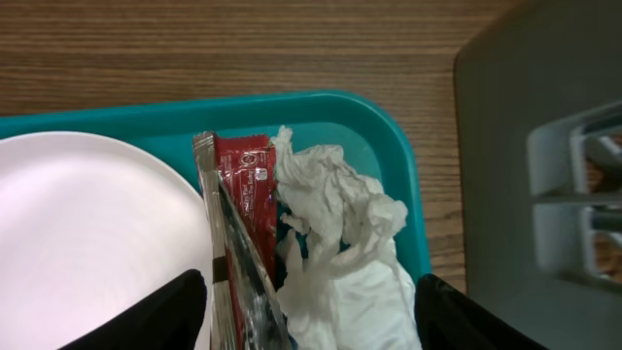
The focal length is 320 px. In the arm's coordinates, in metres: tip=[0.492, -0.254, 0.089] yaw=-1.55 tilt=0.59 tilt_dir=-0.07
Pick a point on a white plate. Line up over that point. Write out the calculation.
White plate: pixel (104, 227)
Going straight down, the gripper lands at: (303, 266)
Offset right in the picture: about -0.108 m
Offset up in the picture: about 0.014 m
Picture right, in the arm's axes = (cos(yaw), sin(yaw)) = (cos(-1.55), sin(-1.55)) = (0.021, -1.000)
Picture up, in the arm's axes = (-sin(yaw), cos(yaw)) = (1.000, 0.021)
Move = offset right * picture right + offset up * picture up = -0.108 * (0.021, -1.000) + 0.014 * (1.000, 0.021) = (0.012, 0.108) m
Goal = tip + move = (0.492, -0.254) + (0.012, 0.108) = (0.504, -0.146) m
Length of the move = sqrt(0.012^2 + 0.108^2) = 0.109 m
Already lined up (within 0.02 m)? 0.109 >= 0.02, so no
